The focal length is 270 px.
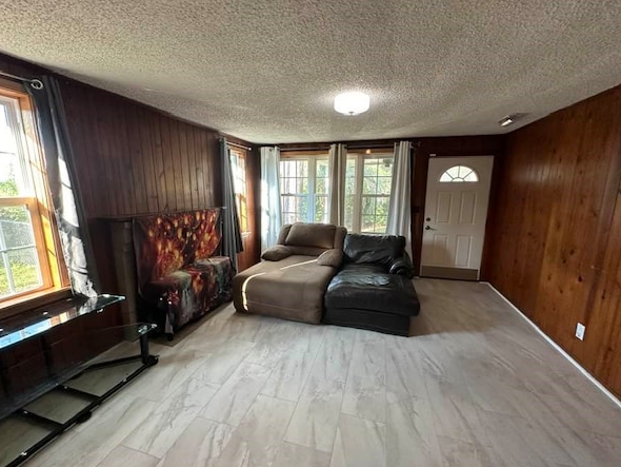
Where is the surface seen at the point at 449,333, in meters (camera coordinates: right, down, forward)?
(1.37, 0.99, 2.65)

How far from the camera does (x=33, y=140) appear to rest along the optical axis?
189cm

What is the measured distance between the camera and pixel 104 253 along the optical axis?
2321 millimetres

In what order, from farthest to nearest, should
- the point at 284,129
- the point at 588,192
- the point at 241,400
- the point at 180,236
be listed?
the point at 284,129
the point at 180,236
the point at 588,192
the point at 241,400

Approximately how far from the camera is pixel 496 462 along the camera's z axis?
4.53 ft

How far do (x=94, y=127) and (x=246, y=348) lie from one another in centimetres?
226

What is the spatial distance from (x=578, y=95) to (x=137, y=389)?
4.15m

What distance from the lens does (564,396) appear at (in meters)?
1.84

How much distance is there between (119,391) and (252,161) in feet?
12.6

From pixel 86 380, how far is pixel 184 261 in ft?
4.36

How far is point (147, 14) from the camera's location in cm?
128

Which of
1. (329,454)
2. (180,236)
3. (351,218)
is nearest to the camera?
(329,454)

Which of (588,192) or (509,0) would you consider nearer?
(509,0)

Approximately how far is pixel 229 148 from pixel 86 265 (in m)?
2.60

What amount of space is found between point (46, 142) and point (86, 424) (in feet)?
6.11

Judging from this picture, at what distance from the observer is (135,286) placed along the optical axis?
244 cm

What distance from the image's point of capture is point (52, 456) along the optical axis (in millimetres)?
1370

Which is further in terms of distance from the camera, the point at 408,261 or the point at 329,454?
the point at 408,261

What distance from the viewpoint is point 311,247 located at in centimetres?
404

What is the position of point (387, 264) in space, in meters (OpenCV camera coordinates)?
(1.01, 0.40, 3.55)

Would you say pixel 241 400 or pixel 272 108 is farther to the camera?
pixel 272 108

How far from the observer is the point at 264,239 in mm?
4969

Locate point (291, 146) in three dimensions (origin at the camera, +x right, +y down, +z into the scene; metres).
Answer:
(-0.34, -1.50, 4.71)
